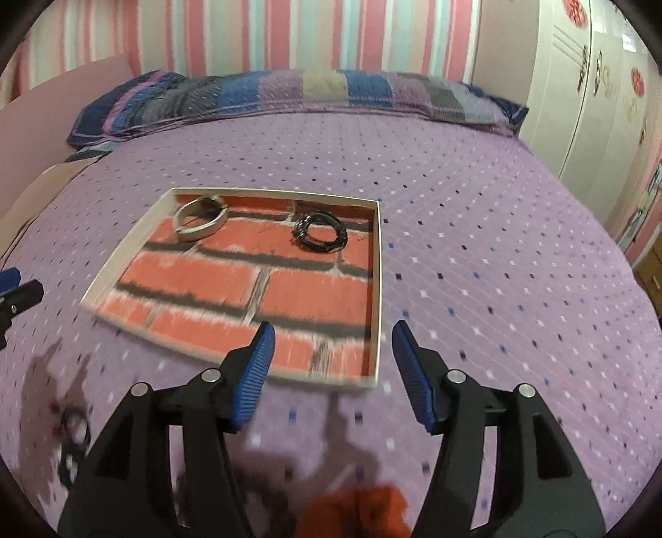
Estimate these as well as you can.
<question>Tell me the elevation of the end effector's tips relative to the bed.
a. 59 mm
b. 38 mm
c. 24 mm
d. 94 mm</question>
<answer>d</answer>
